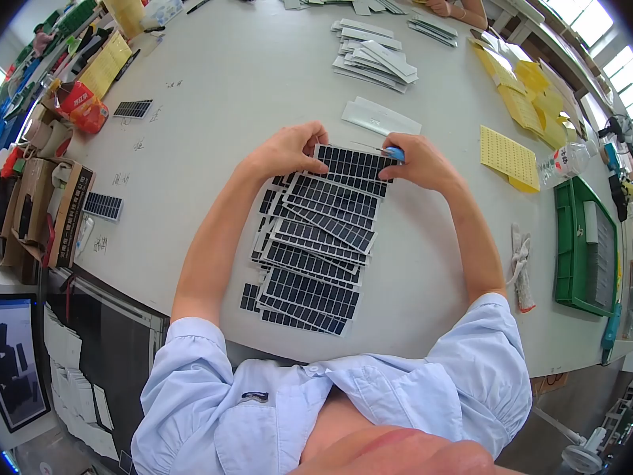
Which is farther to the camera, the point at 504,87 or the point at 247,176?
the point at 504,87

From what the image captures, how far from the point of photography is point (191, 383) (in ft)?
0.545

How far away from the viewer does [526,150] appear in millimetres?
394

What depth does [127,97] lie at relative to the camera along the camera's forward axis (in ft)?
1.228

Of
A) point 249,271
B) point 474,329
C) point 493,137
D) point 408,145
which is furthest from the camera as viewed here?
point 493,137

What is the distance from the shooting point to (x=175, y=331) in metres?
0.228

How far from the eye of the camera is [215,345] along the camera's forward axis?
23.3 centimetres

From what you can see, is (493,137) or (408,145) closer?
(408,145)

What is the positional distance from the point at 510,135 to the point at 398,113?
0.324m

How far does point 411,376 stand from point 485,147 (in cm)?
48.3

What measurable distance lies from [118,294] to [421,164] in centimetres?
56.1

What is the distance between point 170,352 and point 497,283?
0.446 m

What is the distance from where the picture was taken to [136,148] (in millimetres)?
369

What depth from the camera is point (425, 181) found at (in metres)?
0.317

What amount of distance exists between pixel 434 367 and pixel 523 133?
2.124 feet

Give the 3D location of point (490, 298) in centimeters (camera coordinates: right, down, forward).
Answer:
(24.9, 8.4, 27.4)

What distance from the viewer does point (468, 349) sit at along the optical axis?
20.5 centimetres

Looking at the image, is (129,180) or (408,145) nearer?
(408,145)

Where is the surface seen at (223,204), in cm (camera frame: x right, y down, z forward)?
(-11.5, -4.1, 28.5)

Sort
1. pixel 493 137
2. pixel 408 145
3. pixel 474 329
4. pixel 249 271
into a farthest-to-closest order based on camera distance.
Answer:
pixel 493 137 → pixel 249 271 → pixel 408 145 → pixel 474 329

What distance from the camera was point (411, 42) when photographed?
0.423 metres

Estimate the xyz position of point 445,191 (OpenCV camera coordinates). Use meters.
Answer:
(0.178, -0.064, 0.299)

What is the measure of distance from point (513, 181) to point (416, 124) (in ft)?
0.829
